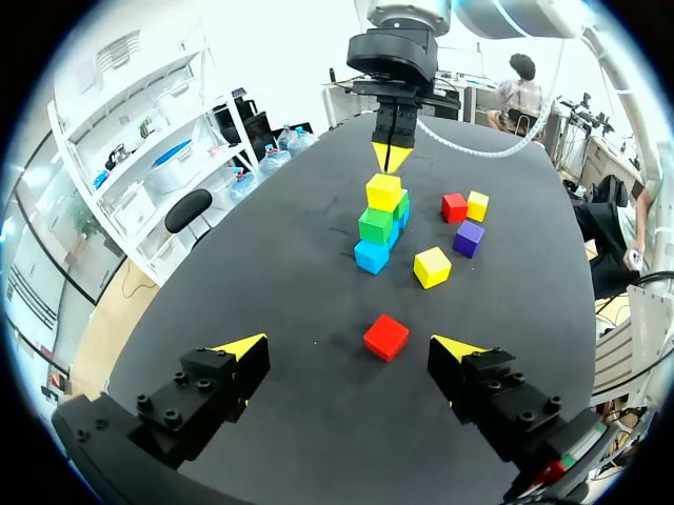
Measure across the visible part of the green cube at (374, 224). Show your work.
Physical span ≈ 3.5 cm
Edge pixels: (371, 241), (378, 210)
Span in pixels = √((378 − 371)² + (241 − 210)²) = 32 px
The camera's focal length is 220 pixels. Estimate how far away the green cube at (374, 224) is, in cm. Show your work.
Distance from the camera = focal length × physical span ÷ span in pixels = 220 × 3.5 ÷ 32 = 24.1 cm
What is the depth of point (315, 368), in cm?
20.4
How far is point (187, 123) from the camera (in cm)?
123.9
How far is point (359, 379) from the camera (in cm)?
19.2
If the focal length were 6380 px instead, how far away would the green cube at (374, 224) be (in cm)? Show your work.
Distance from the camera = focal length × physical span ÷ span in pixels = 6380 × 3.5 ÷ 32 = 697.8 cm
